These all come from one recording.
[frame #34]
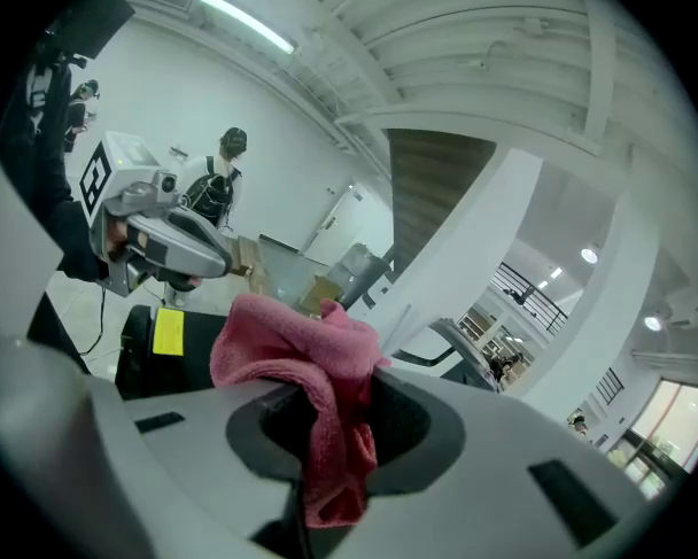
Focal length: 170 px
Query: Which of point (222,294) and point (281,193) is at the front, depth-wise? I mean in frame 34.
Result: point (222,294)
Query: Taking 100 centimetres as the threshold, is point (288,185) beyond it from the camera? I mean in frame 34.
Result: yep
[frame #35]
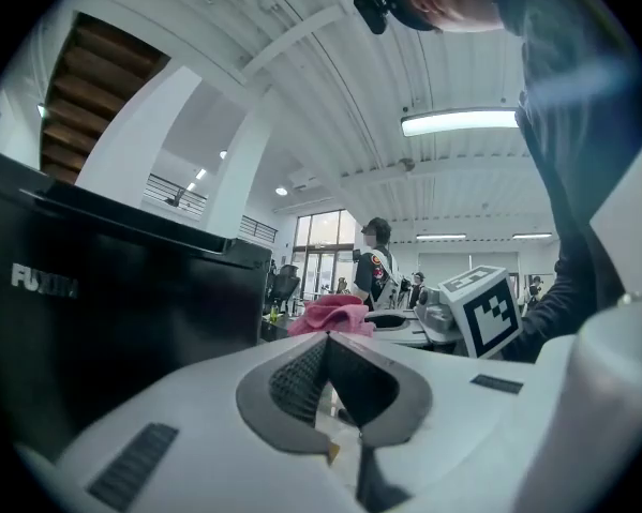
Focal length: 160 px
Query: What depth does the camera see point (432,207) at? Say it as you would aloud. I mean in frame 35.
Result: two hundred eighty-four centimetres
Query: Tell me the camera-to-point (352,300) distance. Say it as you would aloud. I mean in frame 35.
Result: eighteen centimetres
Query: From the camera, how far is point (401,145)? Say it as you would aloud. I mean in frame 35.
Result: one hundred sixty-seven centimetres
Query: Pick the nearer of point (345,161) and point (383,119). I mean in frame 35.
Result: point (383,119)
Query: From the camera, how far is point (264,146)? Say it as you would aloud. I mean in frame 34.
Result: two hundred twenty-four centimetres
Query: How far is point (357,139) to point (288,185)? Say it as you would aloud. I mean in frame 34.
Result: one hundred forty-four centimetres
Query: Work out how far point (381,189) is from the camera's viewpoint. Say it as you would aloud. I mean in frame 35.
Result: two hundred sixty-six centimetres
